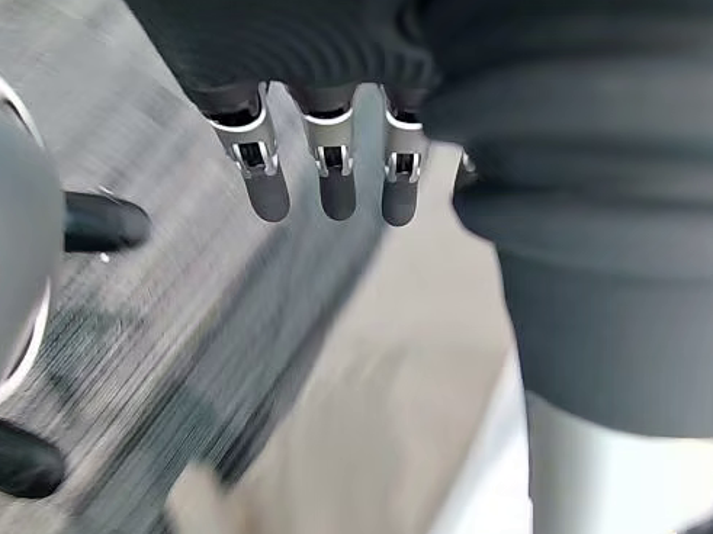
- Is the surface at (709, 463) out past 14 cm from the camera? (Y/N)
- N.
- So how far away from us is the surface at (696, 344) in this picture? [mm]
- Around 51 mm.
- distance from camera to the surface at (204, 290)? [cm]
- Around 56.7 cm.
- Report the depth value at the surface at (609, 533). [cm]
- Around 7.0 cm.
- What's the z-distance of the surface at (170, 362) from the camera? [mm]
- Around 553 mm.
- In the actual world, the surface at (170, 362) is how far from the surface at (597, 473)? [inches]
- Around 22.3 in.
